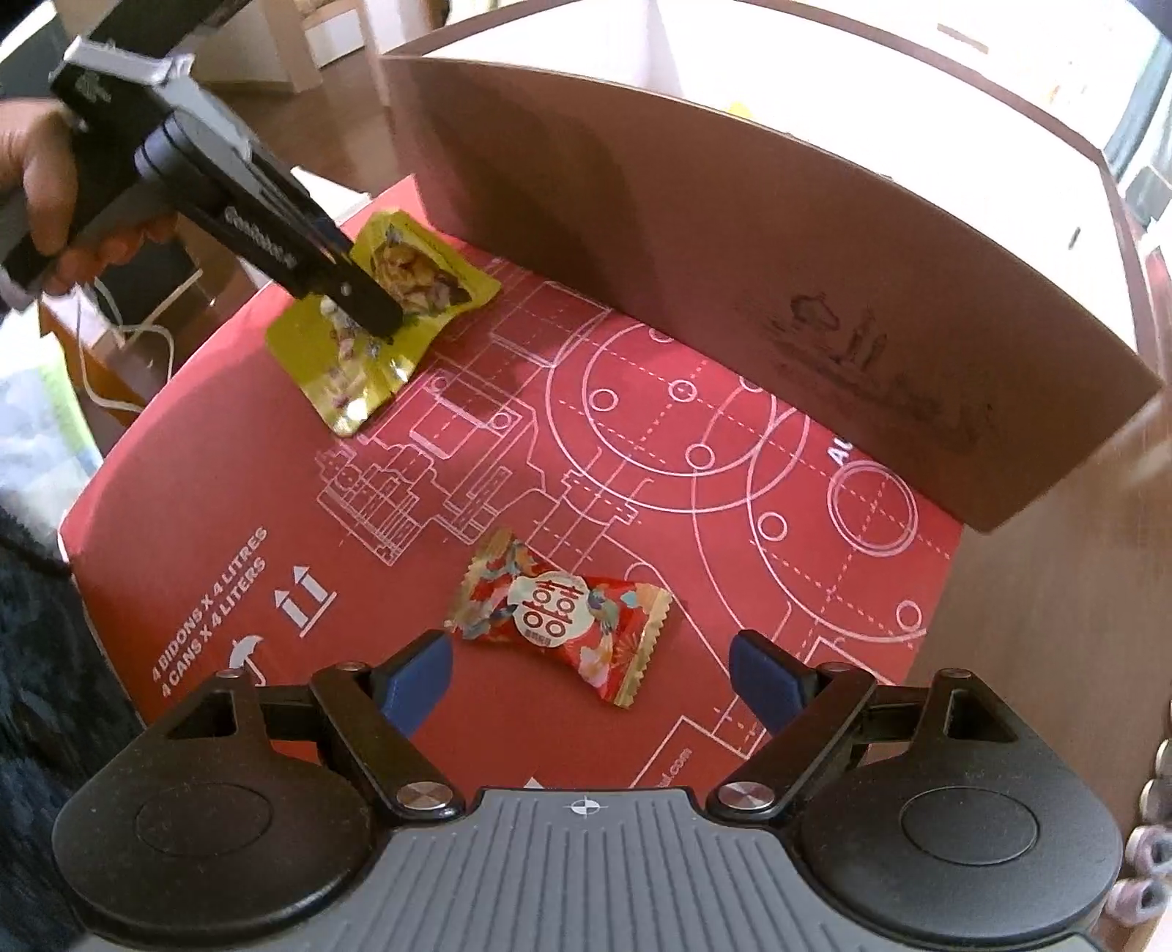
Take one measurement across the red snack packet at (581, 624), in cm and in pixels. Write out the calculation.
Real size ≈ 6.8 cm
Edge pixels: (463, 580), (651, 651)
Size in pixels = √((651 − 463)² + (651 − 580)²) = 201 px
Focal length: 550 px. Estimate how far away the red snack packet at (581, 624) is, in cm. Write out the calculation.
Depth = focal length × real size ÷ size in pixels = 550 × 6.8 ÷ 201 = 18.6 cm
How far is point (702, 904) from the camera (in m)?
0.041
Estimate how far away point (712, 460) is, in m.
0.217
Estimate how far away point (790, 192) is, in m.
0.141
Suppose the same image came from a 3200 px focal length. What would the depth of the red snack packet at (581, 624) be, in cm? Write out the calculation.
Depth = focal length × real size ÷ size in pixels = 3200 × 6.8 ÷ 201 = 108.3 cm
